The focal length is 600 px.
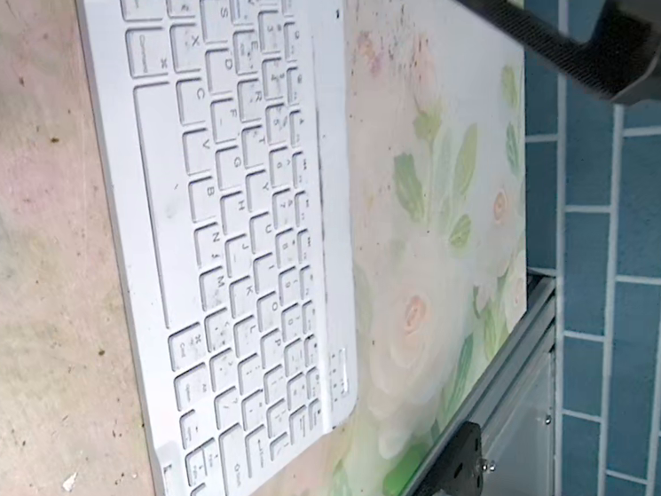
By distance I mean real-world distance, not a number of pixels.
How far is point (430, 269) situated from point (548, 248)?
27.0 cm

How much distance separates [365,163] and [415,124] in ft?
0.194

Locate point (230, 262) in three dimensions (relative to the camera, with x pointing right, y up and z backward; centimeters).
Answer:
(-4.3, -0.6, -24.9)

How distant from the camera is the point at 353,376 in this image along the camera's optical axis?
0.349 m

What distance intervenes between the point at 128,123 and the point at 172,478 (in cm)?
13.2

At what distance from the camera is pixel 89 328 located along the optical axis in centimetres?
18.9

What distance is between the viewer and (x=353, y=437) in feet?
1.167

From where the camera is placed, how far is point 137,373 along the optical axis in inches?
8.25

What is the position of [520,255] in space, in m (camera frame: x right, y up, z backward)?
(0.150, -0.010, -0.575)

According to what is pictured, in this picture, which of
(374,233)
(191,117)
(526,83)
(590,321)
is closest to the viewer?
(191,117)

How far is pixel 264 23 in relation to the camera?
0.257 metres

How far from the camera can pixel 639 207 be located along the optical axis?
60.8cm

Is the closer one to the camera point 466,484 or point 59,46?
point 59,46

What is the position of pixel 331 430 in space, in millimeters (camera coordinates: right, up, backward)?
(-2, -95, -333)

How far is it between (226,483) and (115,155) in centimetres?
14.7

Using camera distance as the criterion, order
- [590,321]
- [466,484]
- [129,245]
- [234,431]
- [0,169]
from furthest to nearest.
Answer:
1. [590,321]
2. [466,484]
3. [234,431]
4. [129,245]
5. [0,169]

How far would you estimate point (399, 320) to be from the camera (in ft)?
1.281

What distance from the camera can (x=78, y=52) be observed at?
180mm

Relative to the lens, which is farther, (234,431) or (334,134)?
(334,134)

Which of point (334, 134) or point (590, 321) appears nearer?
point (334, 134)

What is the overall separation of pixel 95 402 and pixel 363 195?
191mm

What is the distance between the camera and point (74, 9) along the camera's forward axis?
179mm

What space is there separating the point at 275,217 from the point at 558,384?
527 millimetres
